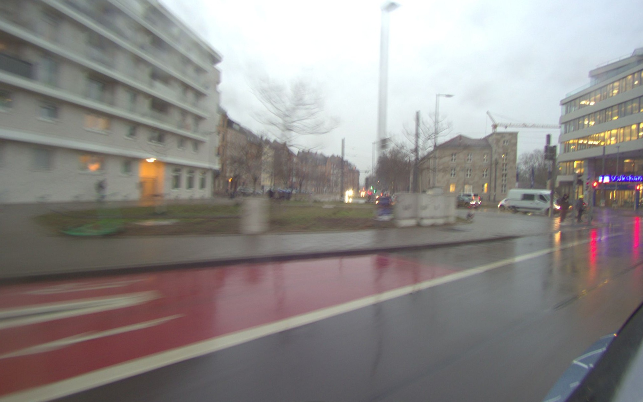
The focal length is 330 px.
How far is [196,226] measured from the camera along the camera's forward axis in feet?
38.9

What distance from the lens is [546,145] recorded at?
2937cm

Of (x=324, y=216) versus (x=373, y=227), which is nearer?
(x=373, y=227)

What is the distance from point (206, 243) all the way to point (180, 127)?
30256 mm

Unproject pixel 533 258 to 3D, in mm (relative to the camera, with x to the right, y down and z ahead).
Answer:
(5383, 1460, 8284)

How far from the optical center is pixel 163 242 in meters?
8.58

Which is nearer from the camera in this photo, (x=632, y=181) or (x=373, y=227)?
(x=373, y=227)

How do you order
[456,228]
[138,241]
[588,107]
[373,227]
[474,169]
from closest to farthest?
[138,241], [373,227], [456,228], [588,107], [474,169]

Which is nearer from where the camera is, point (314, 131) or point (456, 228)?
point (314, 131)

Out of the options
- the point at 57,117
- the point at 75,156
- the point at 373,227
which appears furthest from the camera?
the point at 75,156

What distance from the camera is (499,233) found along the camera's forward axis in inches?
509

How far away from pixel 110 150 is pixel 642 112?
217 ft

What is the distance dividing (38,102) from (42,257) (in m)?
20.1

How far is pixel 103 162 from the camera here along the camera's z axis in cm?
2704

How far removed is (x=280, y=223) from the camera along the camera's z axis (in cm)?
1337

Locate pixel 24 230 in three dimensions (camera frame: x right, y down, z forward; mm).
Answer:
(-8606, 937, 9772)

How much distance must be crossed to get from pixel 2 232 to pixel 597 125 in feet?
243

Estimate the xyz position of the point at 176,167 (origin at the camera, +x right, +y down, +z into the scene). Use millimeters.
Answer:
(-15516, -3183, 36707)

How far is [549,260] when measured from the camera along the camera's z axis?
8.06 metres

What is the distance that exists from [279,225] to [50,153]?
1967cm

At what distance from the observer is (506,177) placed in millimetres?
76376

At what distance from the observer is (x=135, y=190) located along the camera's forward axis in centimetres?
3038

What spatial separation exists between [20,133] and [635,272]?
28218 mm
